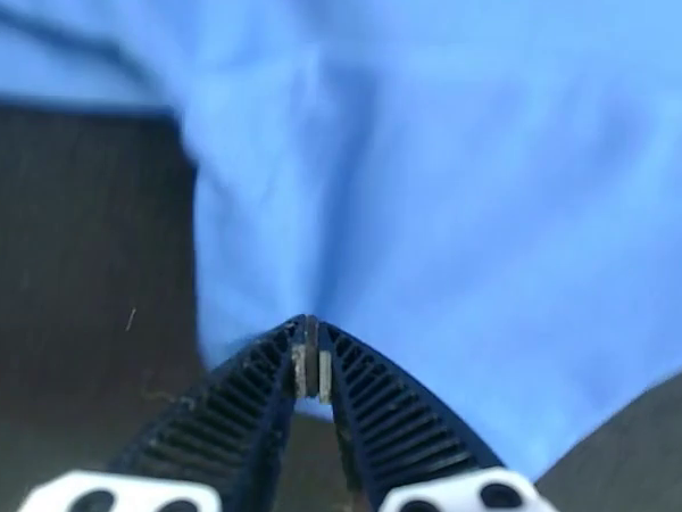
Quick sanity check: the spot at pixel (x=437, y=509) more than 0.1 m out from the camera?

no

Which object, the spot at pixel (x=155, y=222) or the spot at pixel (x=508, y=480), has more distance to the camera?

the spot at pixel (x=155, y=222)

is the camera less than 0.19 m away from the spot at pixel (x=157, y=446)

yes

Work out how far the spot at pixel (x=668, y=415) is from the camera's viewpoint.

0.152 m

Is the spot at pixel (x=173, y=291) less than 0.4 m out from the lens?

yes

